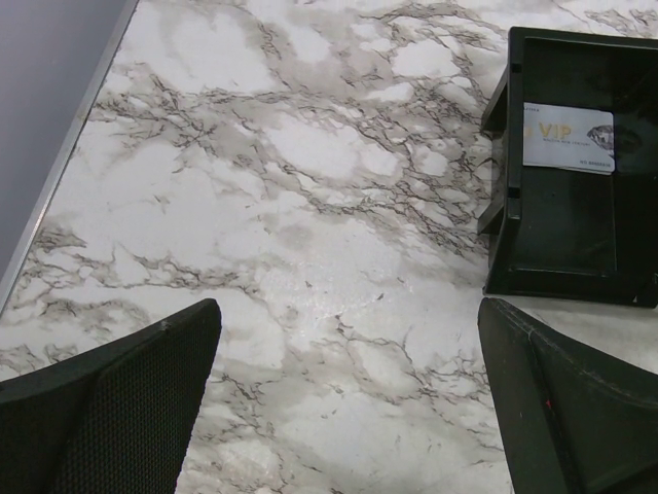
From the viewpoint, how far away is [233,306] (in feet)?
1.13

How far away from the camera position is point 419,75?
0.38m

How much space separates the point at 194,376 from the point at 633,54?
0.35m

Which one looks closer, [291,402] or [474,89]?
[291,402]

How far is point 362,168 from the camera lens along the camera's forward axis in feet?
1.19

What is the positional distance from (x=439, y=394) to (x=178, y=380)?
0.24 m

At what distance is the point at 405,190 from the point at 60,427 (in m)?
0.31

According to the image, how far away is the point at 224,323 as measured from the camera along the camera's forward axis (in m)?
0.34

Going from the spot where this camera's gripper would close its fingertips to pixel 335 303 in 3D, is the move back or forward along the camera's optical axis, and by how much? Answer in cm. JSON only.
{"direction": "forward", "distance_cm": 18.9}

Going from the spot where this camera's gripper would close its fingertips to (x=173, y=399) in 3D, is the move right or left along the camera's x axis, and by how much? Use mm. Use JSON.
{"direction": "left", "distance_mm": 46}

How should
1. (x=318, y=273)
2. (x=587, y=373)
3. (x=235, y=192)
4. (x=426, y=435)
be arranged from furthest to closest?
(x=235, y=192), (x=318, y=273), (x=426, y=435), (x=587, y=373)

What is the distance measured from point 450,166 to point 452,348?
146 mm

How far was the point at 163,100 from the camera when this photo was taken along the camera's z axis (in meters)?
0.39

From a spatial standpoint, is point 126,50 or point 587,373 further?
point 126,50

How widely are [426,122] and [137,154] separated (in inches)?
9.47

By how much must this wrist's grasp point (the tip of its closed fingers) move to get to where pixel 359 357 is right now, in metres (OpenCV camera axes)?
(0.016, 0.061, 0.177)

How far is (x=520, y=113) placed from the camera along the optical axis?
0.28 m

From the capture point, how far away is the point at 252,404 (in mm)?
325

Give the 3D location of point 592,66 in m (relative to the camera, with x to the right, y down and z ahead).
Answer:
(0.195, -0.134, 0.312)

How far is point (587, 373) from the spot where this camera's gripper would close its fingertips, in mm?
82

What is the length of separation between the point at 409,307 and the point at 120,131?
28.0 centimetres

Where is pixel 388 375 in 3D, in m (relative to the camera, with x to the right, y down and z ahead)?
(0.044, 0.093, 0.321)

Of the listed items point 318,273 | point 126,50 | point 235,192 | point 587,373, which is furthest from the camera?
point 126,50

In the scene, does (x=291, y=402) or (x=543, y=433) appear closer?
(x=543, y=433)

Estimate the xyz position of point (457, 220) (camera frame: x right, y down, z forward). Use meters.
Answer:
(0.102, -0.021, 0.346)

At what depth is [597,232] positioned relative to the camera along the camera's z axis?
1.087 ft

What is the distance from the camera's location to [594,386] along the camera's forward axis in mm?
72
